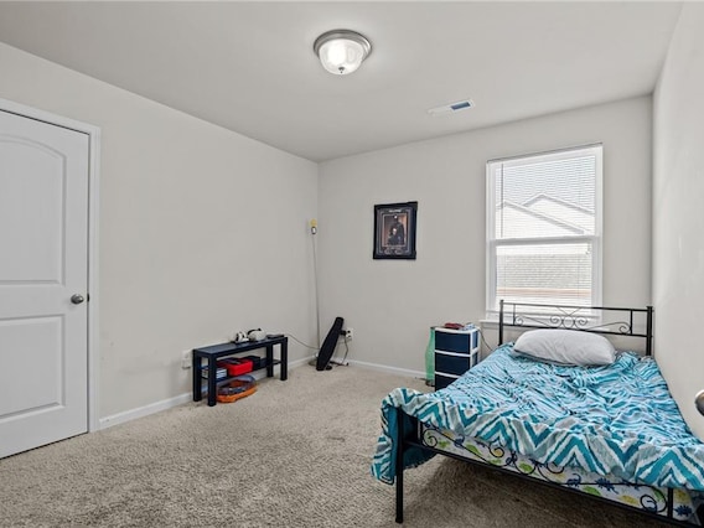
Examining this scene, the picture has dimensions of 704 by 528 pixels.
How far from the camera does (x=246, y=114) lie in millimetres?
3415

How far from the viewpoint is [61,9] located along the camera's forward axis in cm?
201

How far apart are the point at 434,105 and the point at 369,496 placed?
285 cm

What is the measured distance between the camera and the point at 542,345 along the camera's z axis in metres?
3.03

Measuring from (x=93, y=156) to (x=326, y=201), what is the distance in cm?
264

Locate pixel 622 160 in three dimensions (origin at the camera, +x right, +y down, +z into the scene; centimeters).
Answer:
(214, -82, 324)

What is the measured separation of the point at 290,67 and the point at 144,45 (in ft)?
2.91

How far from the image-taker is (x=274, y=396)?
3.50 m

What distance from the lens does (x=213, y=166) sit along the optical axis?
3626 mm

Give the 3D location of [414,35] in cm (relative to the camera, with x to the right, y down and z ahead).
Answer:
(35, -131, 229)

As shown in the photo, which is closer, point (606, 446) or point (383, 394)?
point (606, 446)

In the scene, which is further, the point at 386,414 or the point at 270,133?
the point at 270,133

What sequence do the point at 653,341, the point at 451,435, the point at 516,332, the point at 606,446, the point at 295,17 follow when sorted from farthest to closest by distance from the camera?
the point at 516,332 → the point at 653,341 → the point at 295,17 → the point at 451,435 → the point at 606,446

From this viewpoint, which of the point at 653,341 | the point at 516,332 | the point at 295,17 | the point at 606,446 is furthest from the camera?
the point at 516,332

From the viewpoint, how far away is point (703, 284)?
1.60 metres

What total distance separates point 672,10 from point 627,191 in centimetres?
143

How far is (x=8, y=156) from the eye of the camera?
2.32 metres

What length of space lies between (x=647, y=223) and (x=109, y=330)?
163 inches

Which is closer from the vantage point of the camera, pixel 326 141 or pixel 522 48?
pixel 522 48

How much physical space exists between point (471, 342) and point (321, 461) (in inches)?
68.7

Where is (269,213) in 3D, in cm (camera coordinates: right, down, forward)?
(-89, -54, 425)

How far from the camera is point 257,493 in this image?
78.9 inches

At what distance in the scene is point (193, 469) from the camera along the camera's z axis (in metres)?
2.24
